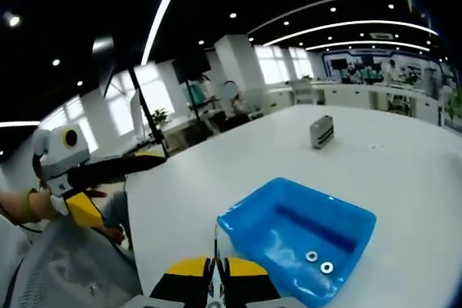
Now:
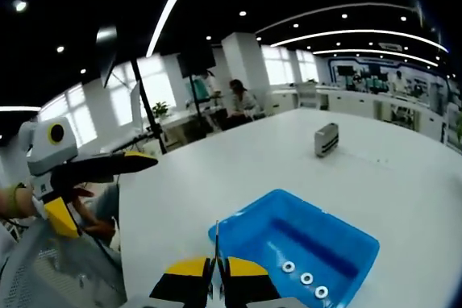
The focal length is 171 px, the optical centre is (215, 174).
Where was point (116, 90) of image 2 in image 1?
[115, 100]
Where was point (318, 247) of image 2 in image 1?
[319, 227]
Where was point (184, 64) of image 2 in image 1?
[179, 70]
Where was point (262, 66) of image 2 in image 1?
[256, 66]
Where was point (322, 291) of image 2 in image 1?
[327, 266]
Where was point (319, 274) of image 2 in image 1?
[323, 251]
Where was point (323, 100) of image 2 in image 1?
[319, 95]
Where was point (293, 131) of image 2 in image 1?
[290, 126]
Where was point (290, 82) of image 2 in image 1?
[285, 80]
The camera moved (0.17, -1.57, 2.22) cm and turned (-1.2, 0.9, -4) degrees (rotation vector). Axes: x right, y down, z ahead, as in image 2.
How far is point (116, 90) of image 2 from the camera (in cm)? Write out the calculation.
In image 1: (115, 100)
Lens distortion: too large to triangulate
Estimated depth ≈ 331.9 cm
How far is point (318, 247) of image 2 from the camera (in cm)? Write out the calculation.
In image 1: (319, 227)
Lens distortion: too large to triangulate
Estimated depth ≈ 17.4 cm
